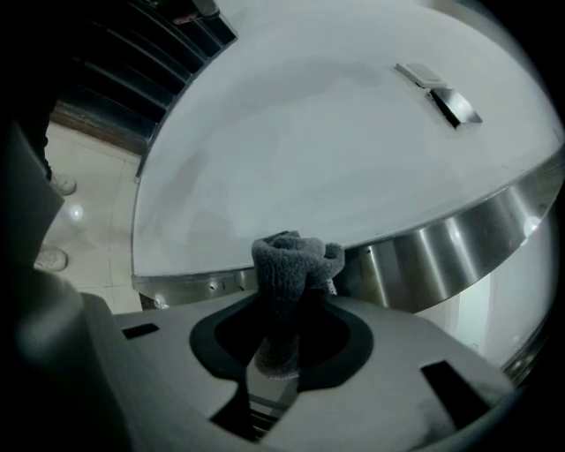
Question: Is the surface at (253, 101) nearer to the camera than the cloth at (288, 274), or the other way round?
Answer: The cloth at (288, 274).

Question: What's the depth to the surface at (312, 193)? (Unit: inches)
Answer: 6.5 in.

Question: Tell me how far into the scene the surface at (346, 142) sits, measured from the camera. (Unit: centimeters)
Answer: 15.3 cm.

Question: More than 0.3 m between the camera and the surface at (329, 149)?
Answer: No.

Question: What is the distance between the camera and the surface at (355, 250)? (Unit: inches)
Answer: 5.0 in.

